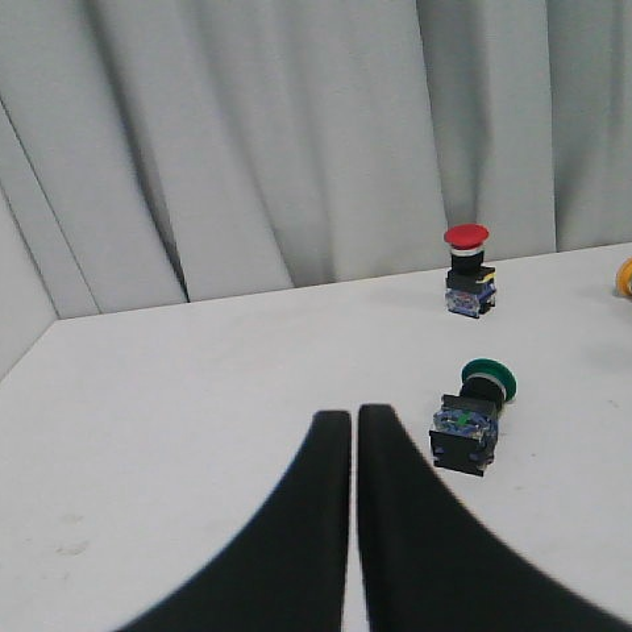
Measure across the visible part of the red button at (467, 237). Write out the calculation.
True size ≈ 3.7 cm
Endpoints: (444, 237), (487, 237)
Size in the image = 487 − 444 = 43 px
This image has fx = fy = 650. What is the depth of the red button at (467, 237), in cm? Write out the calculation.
Distance from the camera = focal length × true size ÷ size in the image = 650 × 3.7 ÷ 43 = 55.9 cm
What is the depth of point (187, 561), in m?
0.39
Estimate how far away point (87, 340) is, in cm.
66.3
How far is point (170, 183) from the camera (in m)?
0.64
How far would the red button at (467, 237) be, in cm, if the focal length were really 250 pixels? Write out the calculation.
Distance from the camera = focal length × true size ÷ size in the image = 250 × 3.7 ÷ 43 = 21.5 cm
